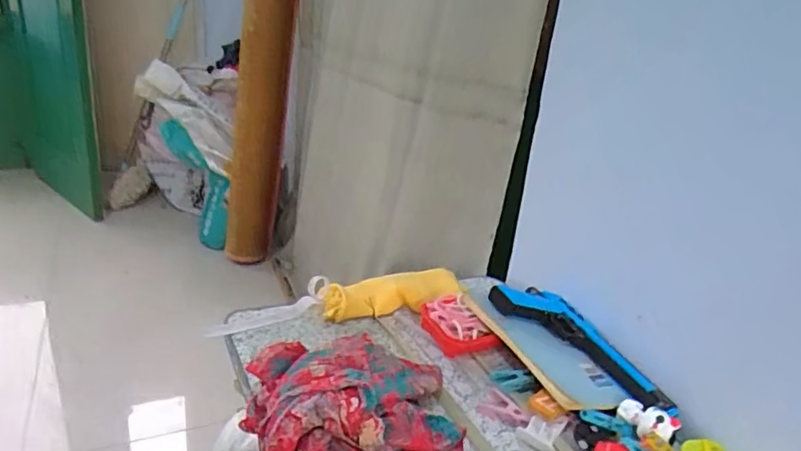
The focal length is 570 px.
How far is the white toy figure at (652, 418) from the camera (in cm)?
57.1
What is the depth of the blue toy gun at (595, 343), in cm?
65.2
